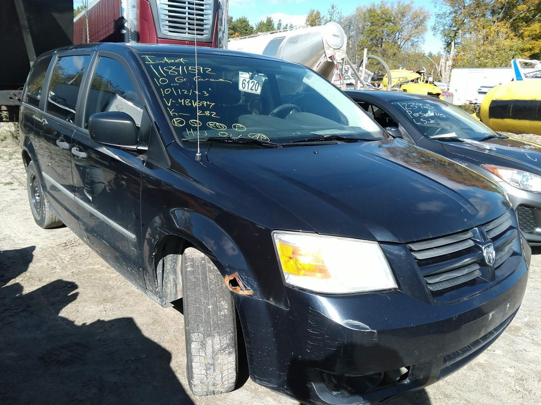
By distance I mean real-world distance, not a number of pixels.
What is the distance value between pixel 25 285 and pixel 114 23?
6.69 metres

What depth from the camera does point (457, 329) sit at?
1.99 m

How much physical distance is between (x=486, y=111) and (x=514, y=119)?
2.54ft

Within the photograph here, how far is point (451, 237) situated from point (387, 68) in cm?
1459

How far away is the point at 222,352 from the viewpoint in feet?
7.42

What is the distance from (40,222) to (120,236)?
7.98 feet

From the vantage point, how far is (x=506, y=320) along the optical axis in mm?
2421

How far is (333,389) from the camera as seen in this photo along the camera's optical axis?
75.8 inches

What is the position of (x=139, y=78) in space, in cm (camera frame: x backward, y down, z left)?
(-280, -76, 80)

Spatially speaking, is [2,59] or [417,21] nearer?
[2,59]

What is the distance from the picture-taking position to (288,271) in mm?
1893

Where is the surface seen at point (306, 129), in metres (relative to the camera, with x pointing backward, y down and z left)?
(-3.02, -0.48, -0.24)

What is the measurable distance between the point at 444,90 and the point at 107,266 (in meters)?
28.6

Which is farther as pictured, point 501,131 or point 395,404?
point 501,131

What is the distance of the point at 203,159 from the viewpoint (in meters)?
2.38

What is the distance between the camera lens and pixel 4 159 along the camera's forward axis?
8260 millimetres

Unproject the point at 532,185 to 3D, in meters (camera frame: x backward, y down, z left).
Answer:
(-4.30, -0.16, -2.44)

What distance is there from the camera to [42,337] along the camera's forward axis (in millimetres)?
2916

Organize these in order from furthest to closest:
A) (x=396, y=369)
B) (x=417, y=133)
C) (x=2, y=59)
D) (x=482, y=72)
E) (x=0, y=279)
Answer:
(x=482, y=72), (x=2, y=59), (x=417, y=133), (x=0, y=279), (x=396, y=369)

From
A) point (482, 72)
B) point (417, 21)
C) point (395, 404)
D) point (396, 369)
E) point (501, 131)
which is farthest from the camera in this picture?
point (417, 21)

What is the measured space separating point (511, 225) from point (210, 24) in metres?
8.17

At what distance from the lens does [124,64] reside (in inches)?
117

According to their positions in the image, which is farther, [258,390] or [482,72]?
[482,72]
